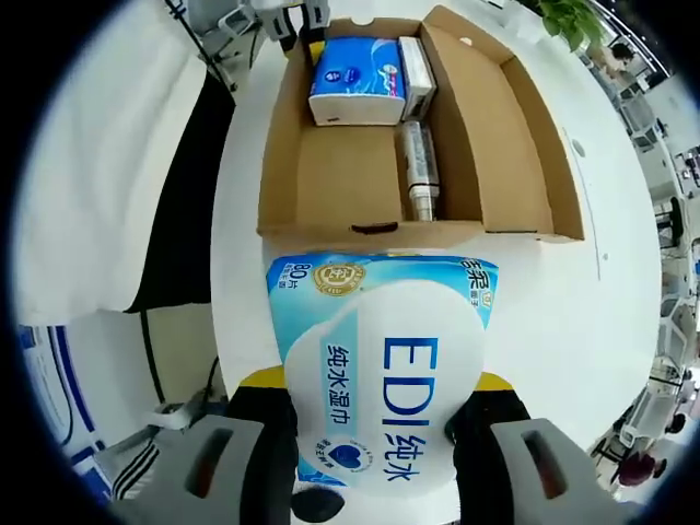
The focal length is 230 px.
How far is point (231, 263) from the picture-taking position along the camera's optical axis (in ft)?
0.73

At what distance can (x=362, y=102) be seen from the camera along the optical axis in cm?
19.2

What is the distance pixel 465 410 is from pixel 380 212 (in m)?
0.20

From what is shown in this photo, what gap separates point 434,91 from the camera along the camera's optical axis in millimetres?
180

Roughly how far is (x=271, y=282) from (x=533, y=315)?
294 millimetres

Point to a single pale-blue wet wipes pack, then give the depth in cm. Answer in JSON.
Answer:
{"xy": [383, 366], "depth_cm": 6.9}

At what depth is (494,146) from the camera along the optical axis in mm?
166

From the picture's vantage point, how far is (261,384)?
77mm

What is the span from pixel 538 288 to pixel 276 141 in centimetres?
32.7

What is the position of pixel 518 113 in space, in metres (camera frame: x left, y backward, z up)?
(-0.197, -0.204, 0.203)

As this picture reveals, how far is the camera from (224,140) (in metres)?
0.24

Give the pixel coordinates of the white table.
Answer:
(613, 317)

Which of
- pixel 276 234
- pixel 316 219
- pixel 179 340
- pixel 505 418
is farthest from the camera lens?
pixel 179 340

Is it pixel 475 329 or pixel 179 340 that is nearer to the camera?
pixel 475 329

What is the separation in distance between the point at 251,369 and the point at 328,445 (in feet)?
0.62

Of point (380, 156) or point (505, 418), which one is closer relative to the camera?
point (505, 418)

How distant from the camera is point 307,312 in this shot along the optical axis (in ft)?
0.23

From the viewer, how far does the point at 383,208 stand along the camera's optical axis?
0.753 ft

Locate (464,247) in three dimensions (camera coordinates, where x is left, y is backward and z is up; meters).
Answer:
(-0.103, -0.234, 0.022)
